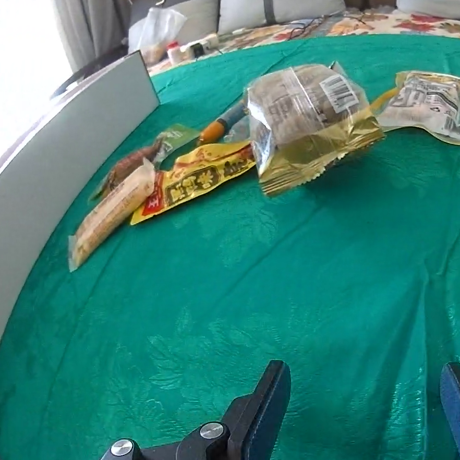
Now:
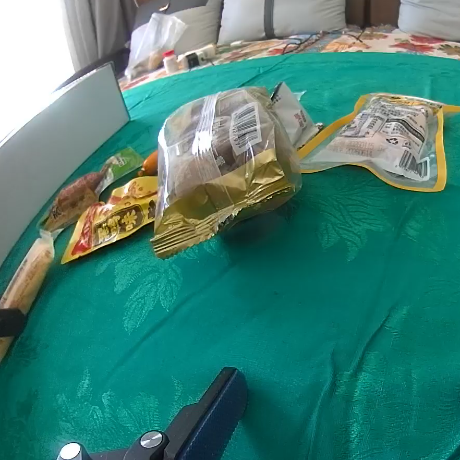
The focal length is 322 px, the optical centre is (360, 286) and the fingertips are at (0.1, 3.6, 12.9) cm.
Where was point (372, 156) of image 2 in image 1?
[422, 121]
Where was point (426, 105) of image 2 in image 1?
[455, 80]
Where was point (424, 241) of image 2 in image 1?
out of view
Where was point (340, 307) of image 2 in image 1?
[422, 229]
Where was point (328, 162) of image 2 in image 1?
[387, 126]
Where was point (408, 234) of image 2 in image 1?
out of view
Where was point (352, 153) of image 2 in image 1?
[404, 119]
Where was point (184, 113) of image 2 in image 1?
[262, 84]
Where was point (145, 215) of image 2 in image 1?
[221, 174]
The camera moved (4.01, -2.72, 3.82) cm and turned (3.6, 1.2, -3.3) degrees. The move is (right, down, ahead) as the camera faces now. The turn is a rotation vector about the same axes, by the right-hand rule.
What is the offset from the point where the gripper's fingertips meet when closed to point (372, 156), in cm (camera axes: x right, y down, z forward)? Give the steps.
In image 1: (422, 121)
Lens distortion: too large to triangulate
Depth ≈ 17.7 cm
Right of the camera ≈ 0.7 cm
Down from the camera ≈ -7.6 cm
From the fingertips = (right, down, depth) - fingertips = (0.7, -7.6, 17.7) - (0.1, 3.6, 12.9) = (0.6, -11.2, 4.8) cm
If I closed now, would that point be between the fingertips? no
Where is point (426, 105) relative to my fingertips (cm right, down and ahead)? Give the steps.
In image 1: (455, 80)
Lens distortion: too large to triangulate
Depth ≈ 20.9 cm
Right of the camera ≈ 4.9 cm
Down from the camera ≈ -13.5 cm
From the fingertips = (right, down, depth) - fingertips = (4.9, -13.5, 20.9) - (0.1, 3.6, 12.9) = (4.8, -17.1, 8.0) cm
If I closed now, would that point be between the fingertips? no
